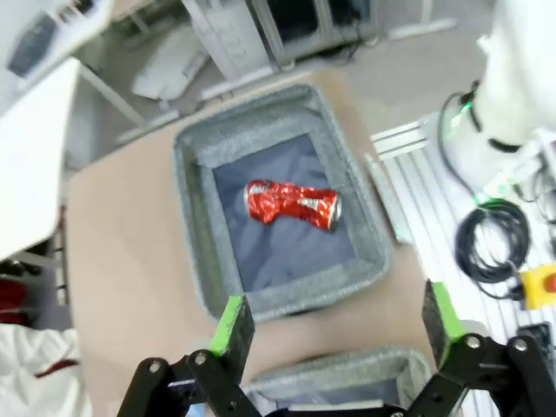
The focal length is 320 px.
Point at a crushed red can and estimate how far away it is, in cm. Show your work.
Pixel: (269, 199)
Edges: (245, 199), (340, 210)
Size in the image = √((340 - 245)² + (210 - 199)²) = 96 px
Real size ≈ 12.3 cm
Depth = focal length · real size / size in the image = 320 · 12.3 / 96 = 41.0 cm
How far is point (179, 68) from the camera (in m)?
1.646
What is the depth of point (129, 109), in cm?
148.9
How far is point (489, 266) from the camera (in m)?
0.460
